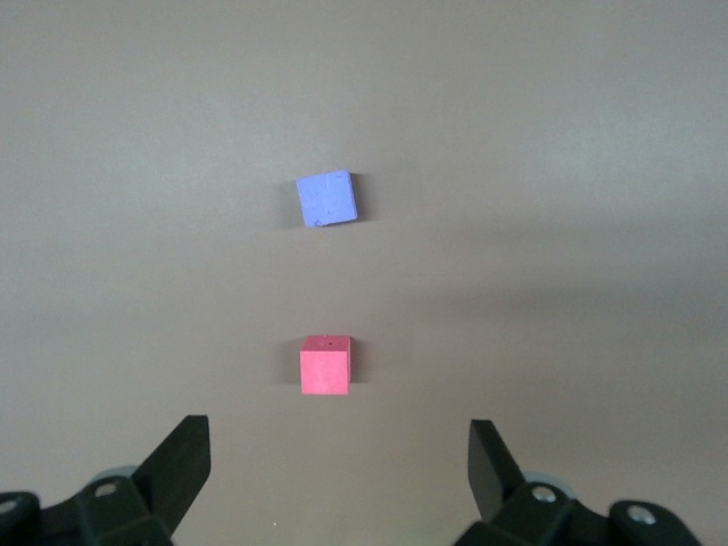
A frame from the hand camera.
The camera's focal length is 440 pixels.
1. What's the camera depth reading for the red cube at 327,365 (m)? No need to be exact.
Roughly 0.56 m from the viewpoint.
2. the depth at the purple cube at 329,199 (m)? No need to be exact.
Depth: 0.52 m.
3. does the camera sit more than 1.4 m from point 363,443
No.
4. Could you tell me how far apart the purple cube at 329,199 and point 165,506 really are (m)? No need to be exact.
Roughly 0.43 m.
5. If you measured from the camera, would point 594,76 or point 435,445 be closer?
Point 594,76 is the nearer one.
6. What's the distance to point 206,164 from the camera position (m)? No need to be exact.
Around 0.58 m.
